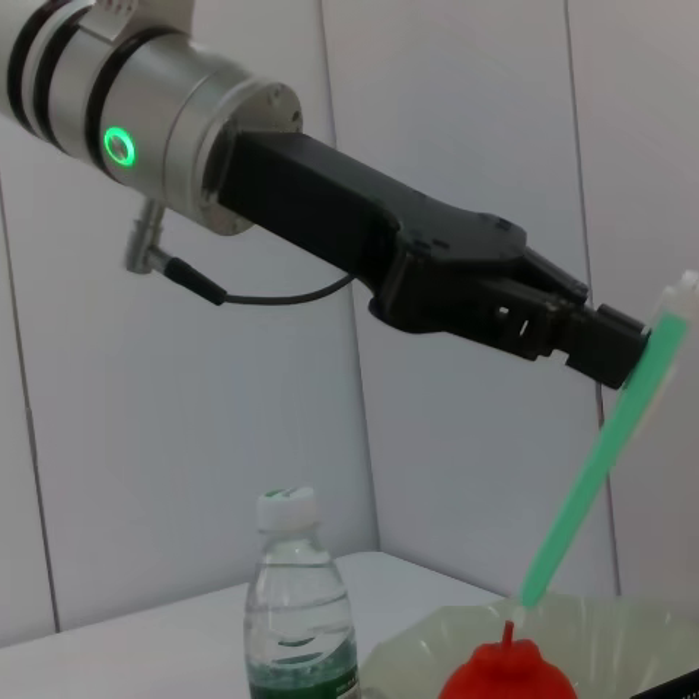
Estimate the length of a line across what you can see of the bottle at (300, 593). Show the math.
Physical size: about 5.4 cm
Edges: (247, 597), (347, 591)
Apparent size = sqrt((347 - 247)^2 + (597 - 591)^2) = 100 px
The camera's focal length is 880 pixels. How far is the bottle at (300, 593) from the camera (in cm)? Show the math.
Distance = focal length * physical size / apparent size = 880 * 5.4 / 100 = 47.5 cm
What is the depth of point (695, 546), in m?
0.619
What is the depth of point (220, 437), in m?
0.937
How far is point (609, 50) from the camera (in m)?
0.638
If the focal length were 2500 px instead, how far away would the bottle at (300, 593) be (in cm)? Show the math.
Distance = focal length * physical size / apparent size = 2500 * 5.4 / 100 = 135.0 cm
